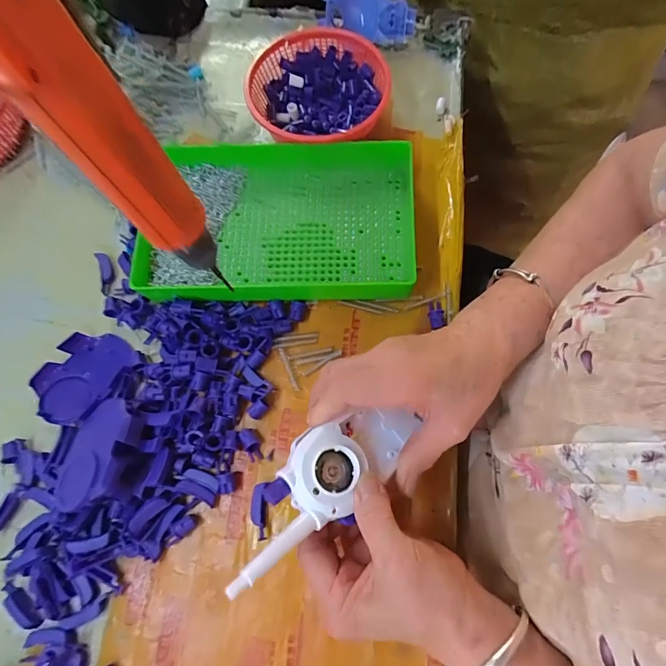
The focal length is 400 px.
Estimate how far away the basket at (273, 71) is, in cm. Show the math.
Opposite edges: (244, 84), (392, 84)
Actual size ~ 14.7 cm
Size in pixels = 392 - 244 = 148 px
Depth = focal length * actual size / size in pixels = 400 * 14.7 / 148 = 39.7 cm
